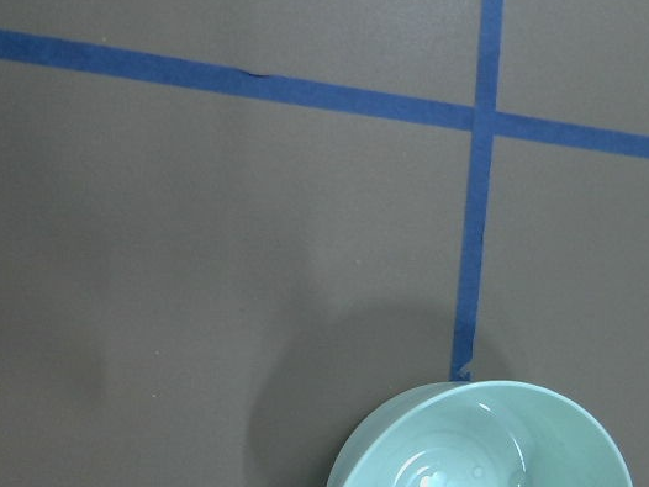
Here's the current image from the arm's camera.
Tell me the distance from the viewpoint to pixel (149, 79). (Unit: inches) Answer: About 8.3 inches
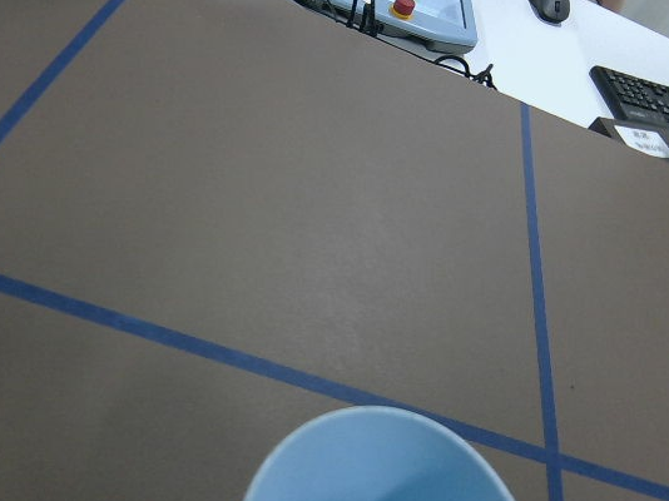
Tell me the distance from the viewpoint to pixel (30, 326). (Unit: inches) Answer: About 11.7 inches
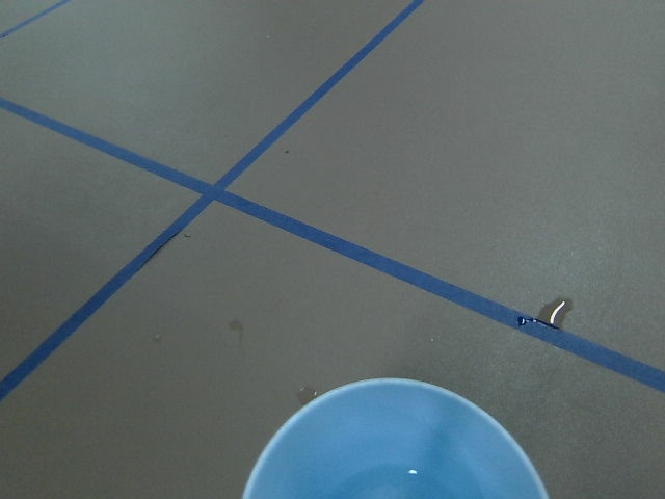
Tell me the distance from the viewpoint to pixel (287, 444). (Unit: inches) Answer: About 5.4 inches
